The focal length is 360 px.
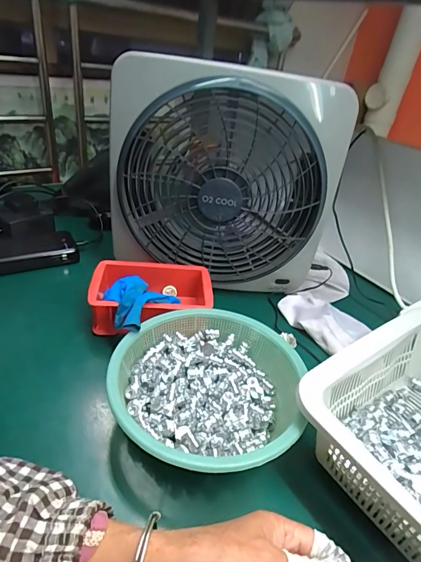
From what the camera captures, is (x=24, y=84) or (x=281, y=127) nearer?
(x=281, y=127)

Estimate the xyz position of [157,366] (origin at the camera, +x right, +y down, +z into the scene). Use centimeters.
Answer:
(-5.5, 8.8, 37.3)

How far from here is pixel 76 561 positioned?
0.681 ft

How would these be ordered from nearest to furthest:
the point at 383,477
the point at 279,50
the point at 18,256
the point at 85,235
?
1. the point at 383,477
2. the point at 18,256
3. the point at 85,235
4. the point at 279,50

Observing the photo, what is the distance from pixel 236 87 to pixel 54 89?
1.52m

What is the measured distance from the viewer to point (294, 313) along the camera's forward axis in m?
0.52

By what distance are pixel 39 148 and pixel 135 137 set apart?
147.8 centimetres

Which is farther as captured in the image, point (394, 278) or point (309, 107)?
point (394, 278)

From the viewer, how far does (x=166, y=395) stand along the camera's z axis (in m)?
0.35

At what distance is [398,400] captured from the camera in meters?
0.40

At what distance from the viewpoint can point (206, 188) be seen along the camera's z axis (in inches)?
18.18

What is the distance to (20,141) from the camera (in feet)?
5.36

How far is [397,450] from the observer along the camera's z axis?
0.33m

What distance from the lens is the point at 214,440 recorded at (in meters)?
0.32

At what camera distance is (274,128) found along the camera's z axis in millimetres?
459

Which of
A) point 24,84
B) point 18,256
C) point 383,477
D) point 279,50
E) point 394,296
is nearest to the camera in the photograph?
point 383,477

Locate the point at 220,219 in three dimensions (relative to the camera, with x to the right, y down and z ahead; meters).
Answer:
(0.014, -0.083, 0.488)

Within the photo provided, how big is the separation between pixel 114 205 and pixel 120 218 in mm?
22

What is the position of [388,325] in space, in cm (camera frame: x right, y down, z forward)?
(19.2, 4.8, 39.0)

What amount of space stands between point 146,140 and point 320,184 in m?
0.23

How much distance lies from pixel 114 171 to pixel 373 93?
2215 millimetres

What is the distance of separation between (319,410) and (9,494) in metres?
0.23

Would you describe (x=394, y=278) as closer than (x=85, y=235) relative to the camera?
Yes
